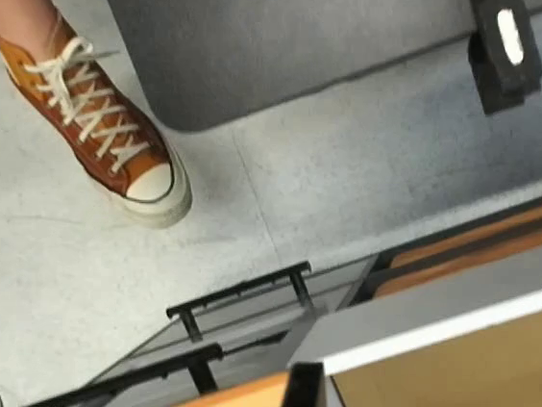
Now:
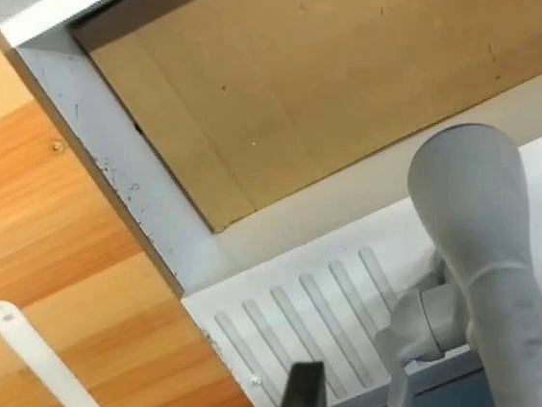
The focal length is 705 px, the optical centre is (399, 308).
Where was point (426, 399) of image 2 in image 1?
out of view
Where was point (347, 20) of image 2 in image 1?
[514, 370]
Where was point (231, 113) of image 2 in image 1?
out of view
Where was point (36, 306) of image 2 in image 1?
out of view
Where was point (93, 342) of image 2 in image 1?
out of view
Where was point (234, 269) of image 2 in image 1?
out of view
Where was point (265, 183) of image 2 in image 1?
out of view
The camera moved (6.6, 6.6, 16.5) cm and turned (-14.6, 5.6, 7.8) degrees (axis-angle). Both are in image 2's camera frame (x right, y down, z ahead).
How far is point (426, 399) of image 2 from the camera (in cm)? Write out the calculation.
In image 1: out of view, so can't triangulate
Estimated depth ≈ 42.0 cm
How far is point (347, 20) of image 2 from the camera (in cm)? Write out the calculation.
In image 1: (514, 370)
Lens distortion: small
Without the rotation = (514, 370) rotated by (14.6, -5.6, -7.8) degrees = (440, 178)
Disparity in y = 178 - 20 = 158 px
Pixels from centre = 178 - 308 = -130 px
Depth = (focal length * move down - pixels from centre * move ahead) / disparity = (705 * 6.6 - (-130) * 16.5) / 158 = (4653 - (-2145)) / 158 = 6798 / 158 = 43.0 cm
